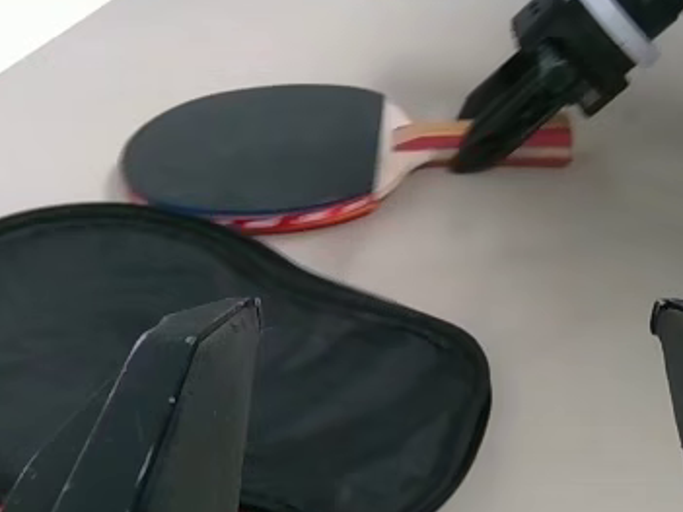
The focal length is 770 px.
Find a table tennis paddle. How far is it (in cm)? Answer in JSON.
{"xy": [269, 158], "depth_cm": 42.6}
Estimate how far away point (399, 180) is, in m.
0.406
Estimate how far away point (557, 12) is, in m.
0.377
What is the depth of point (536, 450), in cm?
27.6
